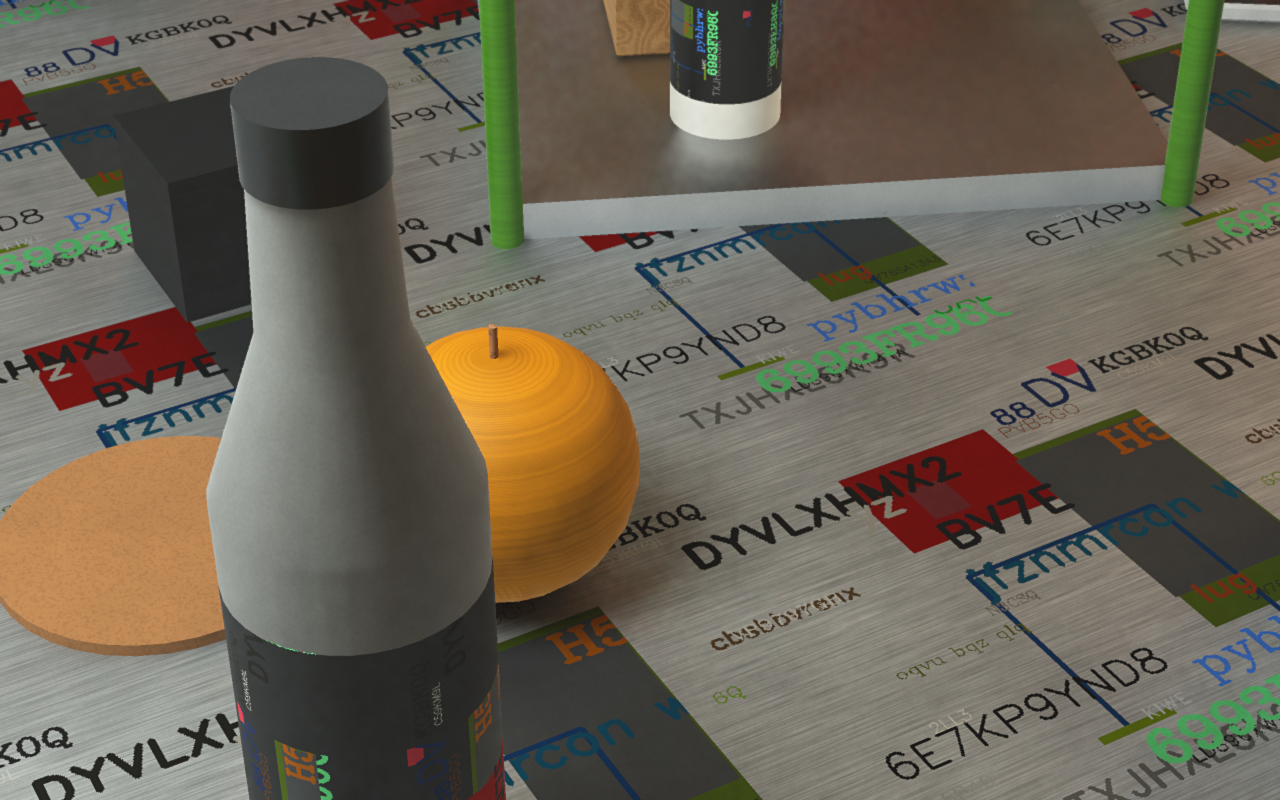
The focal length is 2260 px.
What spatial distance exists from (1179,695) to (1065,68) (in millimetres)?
355

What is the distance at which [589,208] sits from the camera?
0.829 meters

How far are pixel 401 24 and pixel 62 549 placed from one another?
14.70 inches

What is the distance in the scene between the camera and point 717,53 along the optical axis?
33.19 inches

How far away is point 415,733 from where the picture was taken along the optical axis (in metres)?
0.490

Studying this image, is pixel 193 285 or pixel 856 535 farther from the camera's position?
pixel 193 285

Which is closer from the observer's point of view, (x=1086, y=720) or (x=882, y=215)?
(x=1086, y=720)

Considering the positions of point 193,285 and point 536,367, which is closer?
point 536,367

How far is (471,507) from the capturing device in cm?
47.4

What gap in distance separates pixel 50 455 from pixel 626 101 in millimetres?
281

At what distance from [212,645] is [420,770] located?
17.0 centimetres

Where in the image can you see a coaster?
[117,551]

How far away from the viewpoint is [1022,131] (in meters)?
0.868

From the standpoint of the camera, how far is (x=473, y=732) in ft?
1.654

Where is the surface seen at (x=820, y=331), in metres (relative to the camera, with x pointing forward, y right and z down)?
(0.782, 0.062, -0.024)

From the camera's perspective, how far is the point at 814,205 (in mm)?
839

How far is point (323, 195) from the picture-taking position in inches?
16.81

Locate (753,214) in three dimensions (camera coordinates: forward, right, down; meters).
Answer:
(0.838, 0.042, -0.069)
